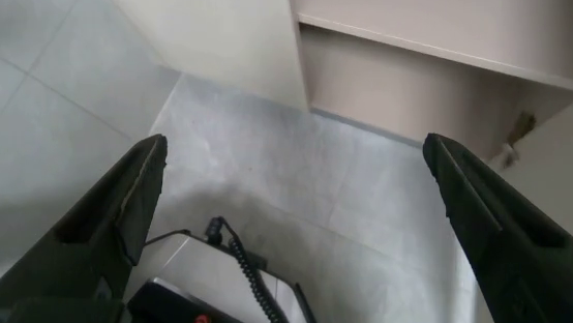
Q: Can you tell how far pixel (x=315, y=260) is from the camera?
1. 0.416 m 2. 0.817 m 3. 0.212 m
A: 2
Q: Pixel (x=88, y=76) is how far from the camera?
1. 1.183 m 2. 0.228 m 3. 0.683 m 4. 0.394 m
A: 3
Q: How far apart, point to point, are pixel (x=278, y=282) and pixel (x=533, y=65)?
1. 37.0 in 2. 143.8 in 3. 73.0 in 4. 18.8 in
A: 4
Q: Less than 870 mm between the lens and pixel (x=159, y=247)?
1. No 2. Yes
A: 2
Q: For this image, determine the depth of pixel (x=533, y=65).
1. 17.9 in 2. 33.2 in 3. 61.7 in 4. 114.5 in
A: 1
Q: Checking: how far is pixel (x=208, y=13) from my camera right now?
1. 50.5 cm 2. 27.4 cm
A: 1
